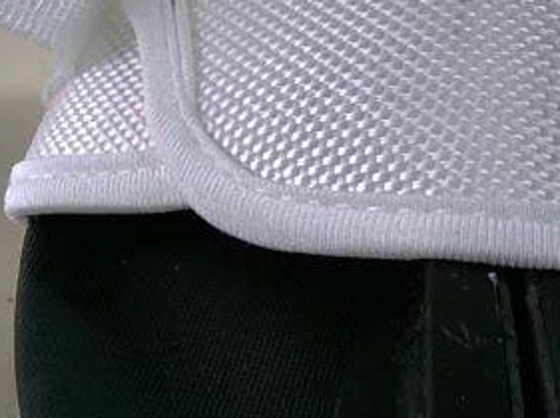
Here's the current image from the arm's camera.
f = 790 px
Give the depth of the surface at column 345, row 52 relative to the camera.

9.0 centimetres

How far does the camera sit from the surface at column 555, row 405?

5.9 centimetres

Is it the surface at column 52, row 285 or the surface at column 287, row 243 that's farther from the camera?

the surface at column 52, row 285

